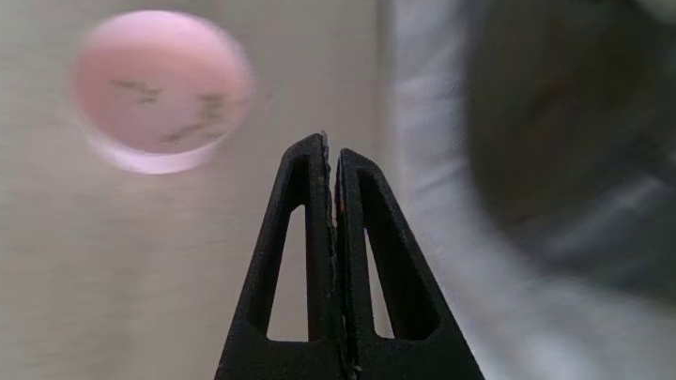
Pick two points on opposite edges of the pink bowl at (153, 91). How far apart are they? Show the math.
Physical size: about 11.9 cm
Endpoints: (73, 91), (253, 91)
Size in pixels = 253 - 73 = 180 px
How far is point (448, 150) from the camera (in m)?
0.468
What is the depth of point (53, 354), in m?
0.353
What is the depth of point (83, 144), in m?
0.422
